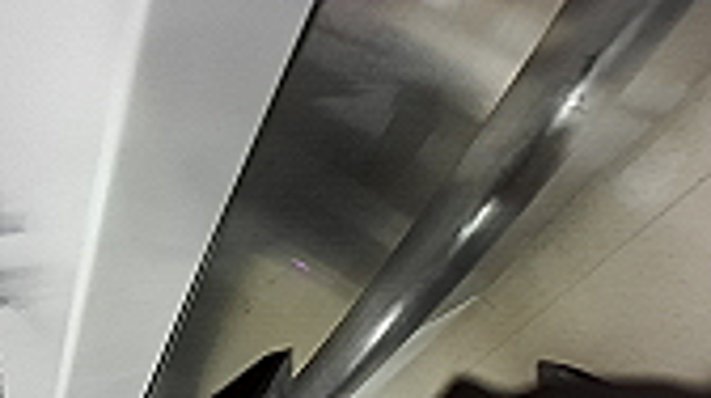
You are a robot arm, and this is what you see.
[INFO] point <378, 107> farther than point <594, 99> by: 3.9 cm
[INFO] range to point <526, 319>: 85.3 cm
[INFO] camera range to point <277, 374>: 9.9 cm
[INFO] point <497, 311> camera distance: 89.8 cm
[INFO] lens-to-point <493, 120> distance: 14.6 cm
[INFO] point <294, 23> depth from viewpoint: 11.3 cm
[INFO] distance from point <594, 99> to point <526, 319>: 84.2 cm
